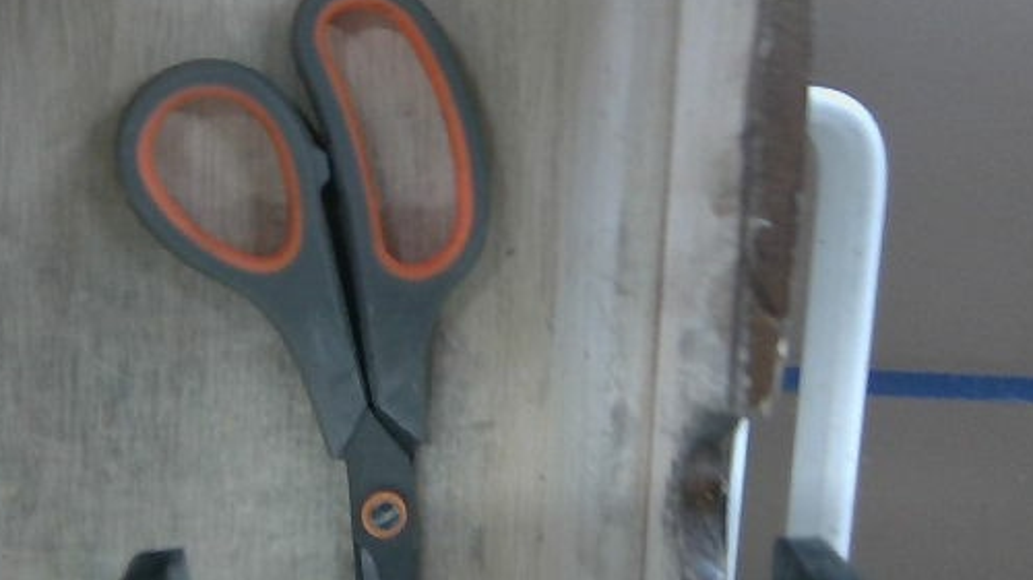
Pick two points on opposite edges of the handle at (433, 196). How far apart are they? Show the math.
Actual size ~ 3.4 cm
Opposite edges: (341, 217), (486, 184)
Apparent size = sqrt((486 - 341)**2 + (217 - 184)**2) = 149 px
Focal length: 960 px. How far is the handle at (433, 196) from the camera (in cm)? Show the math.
Depth = focal length * actual size / apparent size = 960 * 3.4 / 149 = 21.9 cm
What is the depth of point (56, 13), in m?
0.203
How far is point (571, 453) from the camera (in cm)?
21.4
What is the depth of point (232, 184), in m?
0.210
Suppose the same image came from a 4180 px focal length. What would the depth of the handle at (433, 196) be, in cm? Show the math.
Depth = focal length * actual size / apparent size = 4180 * 3.4 / 149 = 95.4 cm
